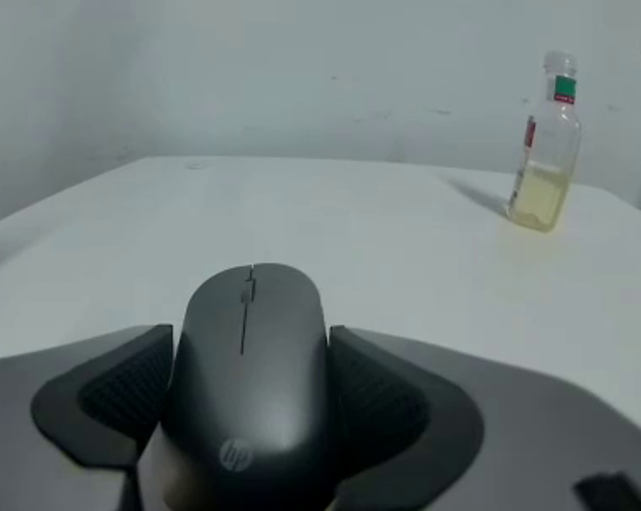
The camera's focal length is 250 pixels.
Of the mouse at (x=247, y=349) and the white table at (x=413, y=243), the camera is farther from the white table.
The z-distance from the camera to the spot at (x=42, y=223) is 20 centimeters.
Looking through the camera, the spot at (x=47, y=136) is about 46 centimeters away.
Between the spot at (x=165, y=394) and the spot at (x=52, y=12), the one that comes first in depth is the spot at (x=165, y=394).
